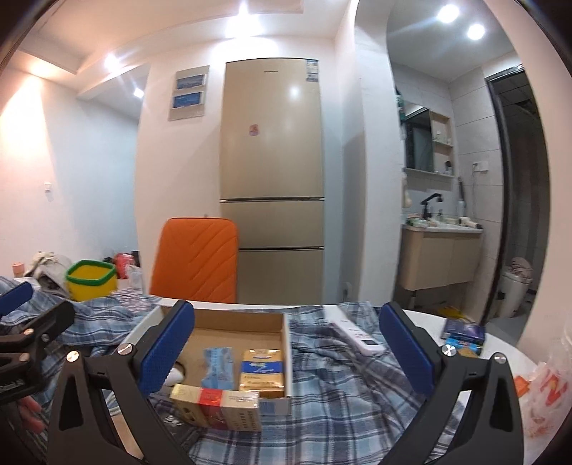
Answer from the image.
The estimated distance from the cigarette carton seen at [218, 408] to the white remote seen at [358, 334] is 9 inches.
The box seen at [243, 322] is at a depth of 14 inches.
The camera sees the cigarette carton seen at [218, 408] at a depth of 6 inches.
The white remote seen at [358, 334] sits 12 inches from the camera.
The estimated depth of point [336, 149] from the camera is 60 inches.
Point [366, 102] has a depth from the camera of 41 inches.
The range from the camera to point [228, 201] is 41 inches.
